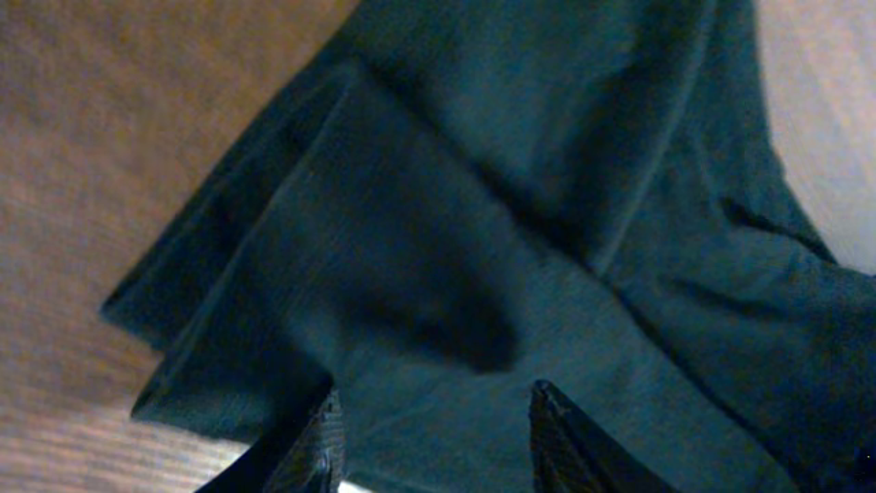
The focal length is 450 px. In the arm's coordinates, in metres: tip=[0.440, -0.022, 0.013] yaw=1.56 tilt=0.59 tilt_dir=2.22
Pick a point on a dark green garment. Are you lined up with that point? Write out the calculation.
Dark green garment: pixel (494, 214)
Going straight down, the gripper lands at: (402, 375)
Offset right in the picture ≈ 0.025 m
Offset up in the picture ≈ 0.040 m
Picture right, in the arm's axes = (cos(yaw), sin(yaw)) = (cos(1.56), sin(1.56)) = (0.011, 1.000)
Picture up, in the arm's axes = (-sin(yaw), cos(yaw)) = (-1.000, 0.011)
Move = offset right · picture right + offset up · picture up = 0.025 · (0.011, 1.000) + 0.040 · (-1.000, 0.011) = (-0.040, 0.025) m
Target = tip + move = (0.440, -0.022) + (-0.040, 0.025) = (0.400, 0.003) m
Distance to move = √((-0.040)² + 0.025²) = 0.047 m
Lined up (within 0.02 m)? 0.047 ≥ 0.02, so no
